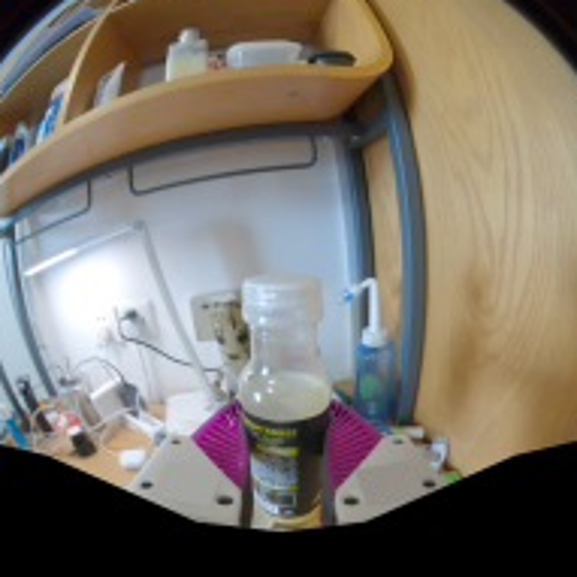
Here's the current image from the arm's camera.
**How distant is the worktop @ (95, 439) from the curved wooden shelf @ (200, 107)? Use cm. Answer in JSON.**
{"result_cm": 64}

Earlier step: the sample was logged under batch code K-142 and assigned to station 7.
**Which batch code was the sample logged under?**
The sample was logged under batch code K-142.

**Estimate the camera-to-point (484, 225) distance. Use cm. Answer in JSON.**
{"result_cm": 21}

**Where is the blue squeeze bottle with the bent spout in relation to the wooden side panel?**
Just left of the panel

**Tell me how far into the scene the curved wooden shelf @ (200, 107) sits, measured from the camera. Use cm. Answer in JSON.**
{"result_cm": 25}

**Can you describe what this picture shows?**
A gripper with magenta ridged fingers holds a clear bottle with a dark label in front of a cluttered desk with a wooden shelf above it.

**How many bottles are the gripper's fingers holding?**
One bottle

